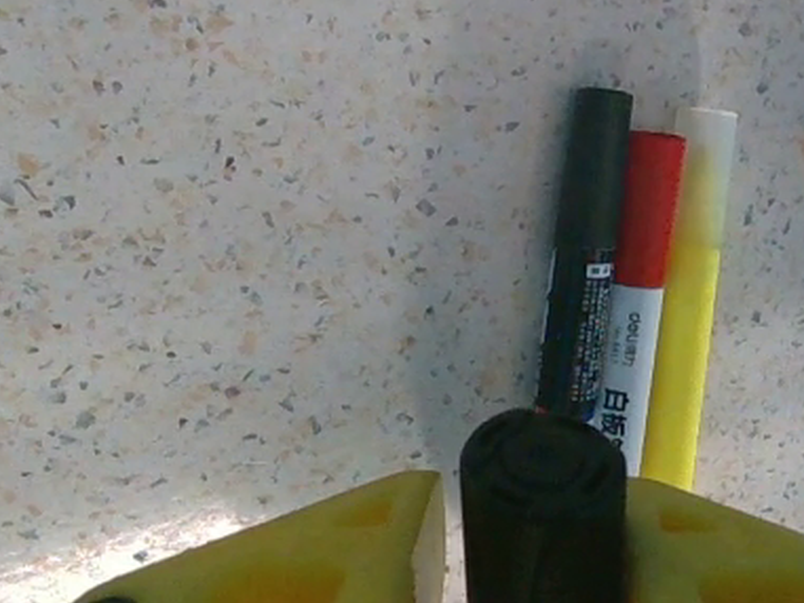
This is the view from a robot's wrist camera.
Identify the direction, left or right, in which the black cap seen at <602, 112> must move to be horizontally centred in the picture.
left
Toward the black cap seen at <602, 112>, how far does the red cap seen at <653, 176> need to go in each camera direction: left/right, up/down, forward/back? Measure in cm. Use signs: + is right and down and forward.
-1.3, -1.4, -0.9
